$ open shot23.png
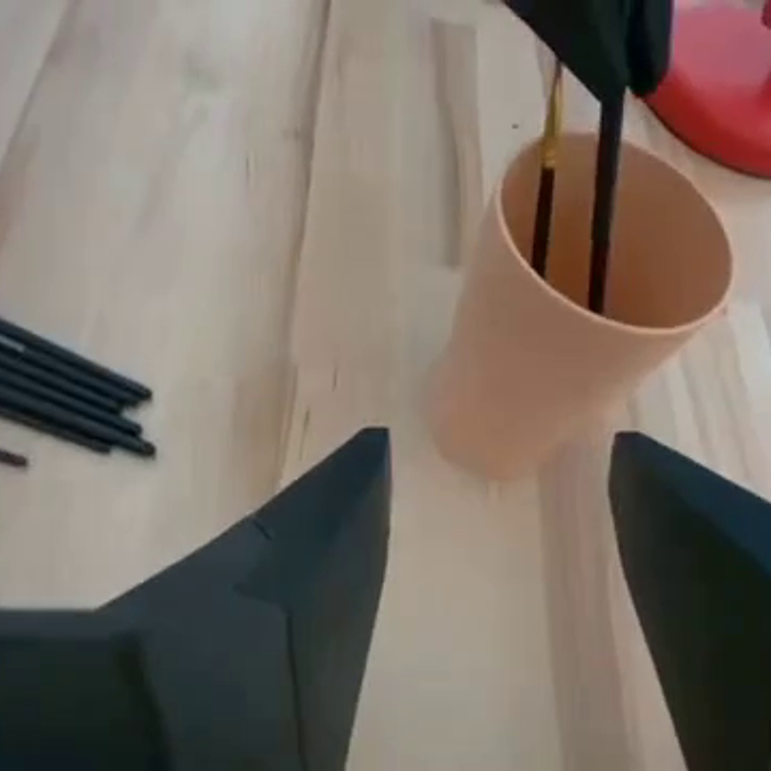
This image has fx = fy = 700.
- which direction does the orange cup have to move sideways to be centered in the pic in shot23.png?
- Left
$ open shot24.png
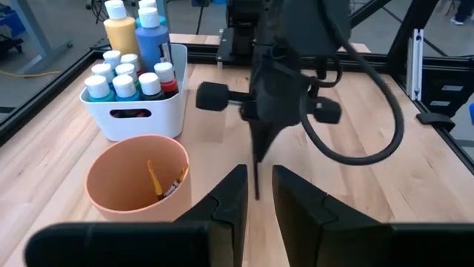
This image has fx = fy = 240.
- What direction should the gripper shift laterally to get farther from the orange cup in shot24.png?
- Right
